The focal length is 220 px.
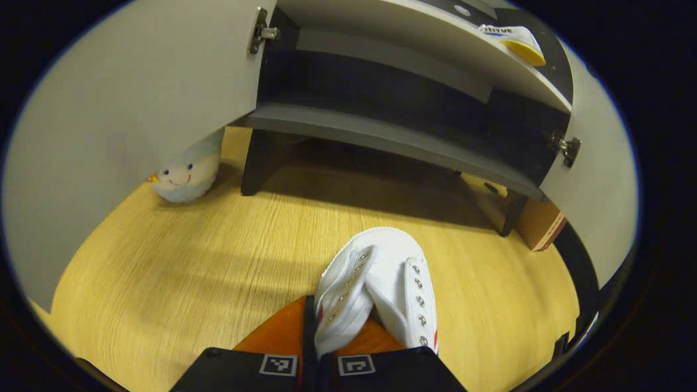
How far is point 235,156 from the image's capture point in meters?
0.33

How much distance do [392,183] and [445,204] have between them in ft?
0.36

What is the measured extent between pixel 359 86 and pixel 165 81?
0.41 metres

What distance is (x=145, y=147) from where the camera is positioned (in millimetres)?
66

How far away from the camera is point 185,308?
0.12 metres

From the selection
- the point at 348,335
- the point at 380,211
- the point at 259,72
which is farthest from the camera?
the point at 380,211

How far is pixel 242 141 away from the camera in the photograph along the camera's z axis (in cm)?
38.6

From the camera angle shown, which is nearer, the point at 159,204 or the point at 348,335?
the point at 348,335

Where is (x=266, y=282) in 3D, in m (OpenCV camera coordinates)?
(-0.074, 0.091, 0.171)

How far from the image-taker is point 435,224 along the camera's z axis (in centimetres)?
31.3

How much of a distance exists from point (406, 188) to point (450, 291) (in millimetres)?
218

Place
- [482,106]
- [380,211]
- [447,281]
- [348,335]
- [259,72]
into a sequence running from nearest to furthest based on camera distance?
1. [348,335]
2. [259,72]
3. [447,281]
4. [380,211]
5. [482,106]

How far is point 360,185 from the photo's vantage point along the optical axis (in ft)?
1.13

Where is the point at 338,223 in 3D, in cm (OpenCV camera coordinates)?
(-1.2, 3.9, 26.1)

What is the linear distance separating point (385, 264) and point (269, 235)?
143mm

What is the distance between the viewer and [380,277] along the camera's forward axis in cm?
11.5

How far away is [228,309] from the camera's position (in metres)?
0.14

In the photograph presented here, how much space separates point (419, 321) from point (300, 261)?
0.14 metres

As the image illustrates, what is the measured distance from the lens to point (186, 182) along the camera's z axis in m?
0.20

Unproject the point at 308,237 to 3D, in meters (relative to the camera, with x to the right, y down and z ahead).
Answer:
(-0.044, 0.053, 0.231)

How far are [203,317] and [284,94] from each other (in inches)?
14.02

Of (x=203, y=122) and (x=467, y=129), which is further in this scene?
(x=467, y=129)

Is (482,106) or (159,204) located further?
(482,106)
